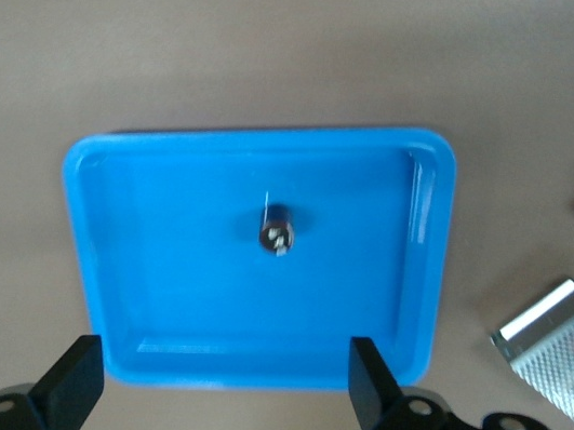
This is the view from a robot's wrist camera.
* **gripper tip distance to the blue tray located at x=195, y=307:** 278 mm
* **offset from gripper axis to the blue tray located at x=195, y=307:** 49 mm left and 71 mm down
